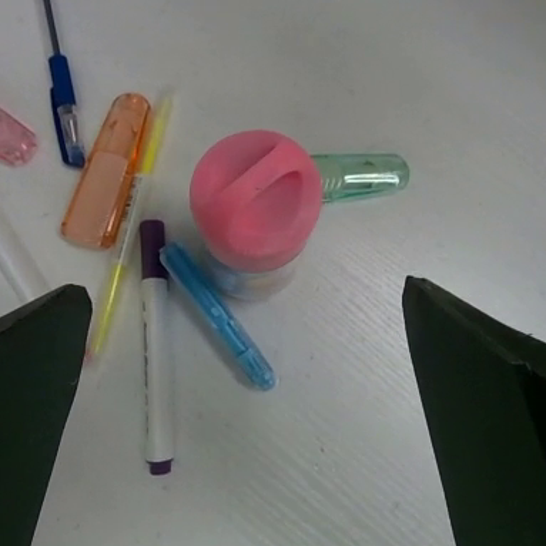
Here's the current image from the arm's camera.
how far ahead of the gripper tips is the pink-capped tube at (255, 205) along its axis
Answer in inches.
1.1
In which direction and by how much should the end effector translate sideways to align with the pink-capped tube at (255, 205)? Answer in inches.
right: 0.1
